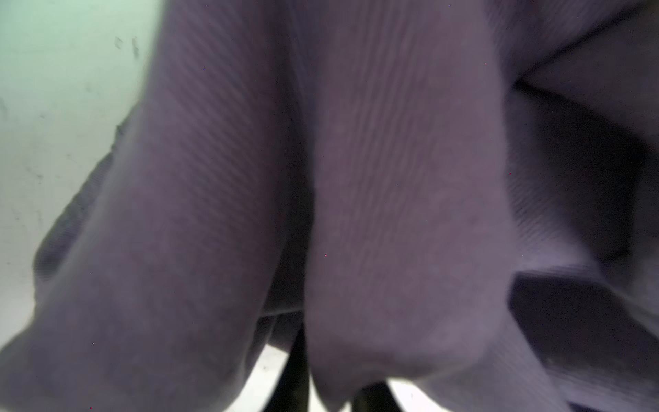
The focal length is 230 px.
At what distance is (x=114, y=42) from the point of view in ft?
0.384

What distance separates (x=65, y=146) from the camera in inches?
5.00

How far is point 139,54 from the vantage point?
0.115 meters

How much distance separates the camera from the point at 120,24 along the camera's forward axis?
0.116 m

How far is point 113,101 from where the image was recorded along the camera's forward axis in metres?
0.120

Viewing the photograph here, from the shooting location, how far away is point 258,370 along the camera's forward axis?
123 millimetres

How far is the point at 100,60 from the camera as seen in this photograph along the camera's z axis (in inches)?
4.70

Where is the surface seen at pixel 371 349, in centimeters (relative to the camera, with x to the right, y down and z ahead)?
(1.0, 3.1, 5.2)

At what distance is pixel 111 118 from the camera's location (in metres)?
0.121

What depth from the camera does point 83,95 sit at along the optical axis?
12.3 centimetres

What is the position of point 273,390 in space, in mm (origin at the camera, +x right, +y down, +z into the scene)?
(-15, 49, 64)

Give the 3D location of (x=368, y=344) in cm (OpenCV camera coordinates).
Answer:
(0.9, 3.0, 5.2)
